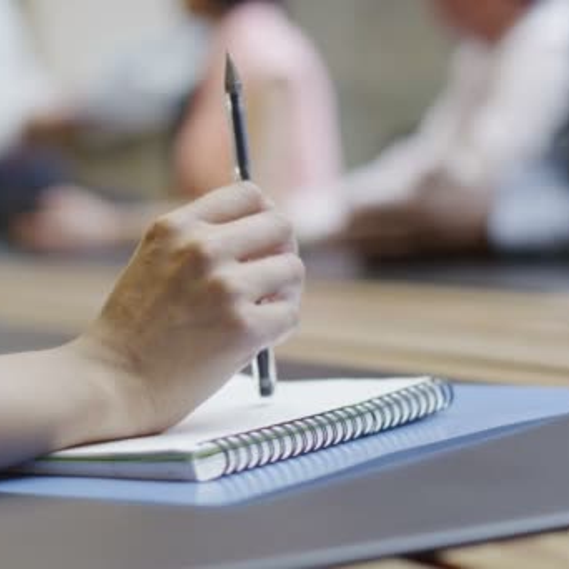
Q: How far do you reckon the pen @ [243, 173] is from the spiral notebook @ [255, 430]? Round it.
A: roughly 11 cm
Q: The length of the pen @ [243, 173] is what? Round it.
A: roughly 14 cm
